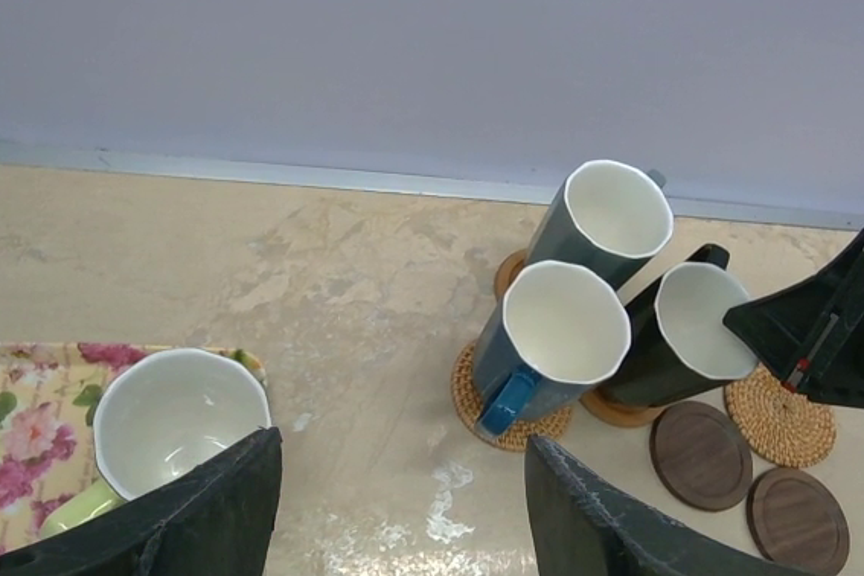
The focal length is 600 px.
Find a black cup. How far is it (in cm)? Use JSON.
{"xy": [684, 352], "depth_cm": 38.1}
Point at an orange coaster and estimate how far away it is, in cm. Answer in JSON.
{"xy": [624, 416], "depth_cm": 47.3}
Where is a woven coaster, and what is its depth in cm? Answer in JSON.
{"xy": [464, 390], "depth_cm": 45.4}
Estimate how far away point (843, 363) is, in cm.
31.7
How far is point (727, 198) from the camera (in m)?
0.634
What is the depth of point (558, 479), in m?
0.112
